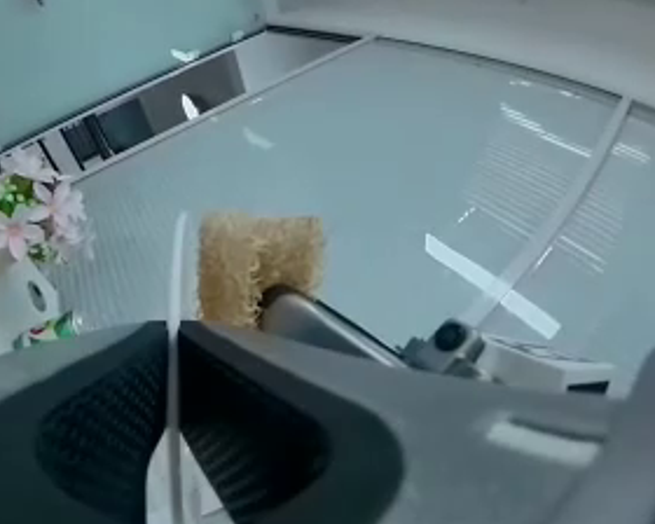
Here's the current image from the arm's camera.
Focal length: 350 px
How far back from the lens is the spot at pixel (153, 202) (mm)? approx. 935 mm
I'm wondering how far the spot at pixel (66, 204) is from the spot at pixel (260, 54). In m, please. approx. 2.388 m
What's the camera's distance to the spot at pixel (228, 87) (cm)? approx. 224.9 cm
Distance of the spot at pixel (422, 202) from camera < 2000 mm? yes
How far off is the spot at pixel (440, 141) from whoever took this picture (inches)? approx. 39.6 in
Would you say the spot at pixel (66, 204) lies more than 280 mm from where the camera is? yes
